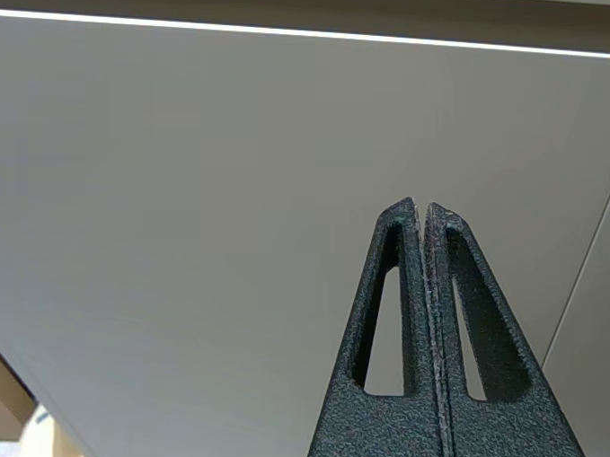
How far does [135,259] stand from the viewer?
401 millimetres

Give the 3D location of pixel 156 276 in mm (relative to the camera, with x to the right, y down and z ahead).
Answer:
(-99, 33, 413)

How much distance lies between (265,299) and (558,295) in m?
0.215

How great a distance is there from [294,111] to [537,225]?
0.576 ft

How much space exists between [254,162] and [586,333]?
0.960 feet

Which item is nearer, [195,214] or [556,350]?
[195,214]

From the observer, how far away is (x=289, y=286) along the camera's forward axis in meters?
0.408

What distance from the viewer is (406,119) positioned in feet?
1.096

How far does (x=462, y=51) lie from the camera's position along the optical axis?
0.987ft

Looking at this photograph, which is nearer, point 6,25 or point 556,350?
point 6,25

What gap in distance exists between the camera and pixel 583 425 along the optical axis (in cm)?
53.1

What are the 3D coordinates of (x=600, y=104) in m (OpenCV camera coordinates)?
(0.160, -0.068, 0.302)

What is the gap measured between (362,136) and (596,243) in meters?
0.175

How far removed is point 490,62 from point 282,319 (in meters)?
0.230

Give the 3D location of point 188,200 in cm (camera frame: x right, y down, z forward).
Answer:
(-7.0, -1.7, 36.9)

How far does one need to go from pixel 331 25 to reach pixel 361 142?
7.0 centimetres

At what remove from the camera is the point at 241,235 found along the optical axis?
38.7 centimetres

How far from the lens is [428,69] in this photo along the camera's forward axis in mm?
312

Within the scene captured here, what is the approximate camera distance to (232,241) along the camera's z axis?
1.276 ft

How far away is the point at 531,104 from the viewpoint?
0.313 meters
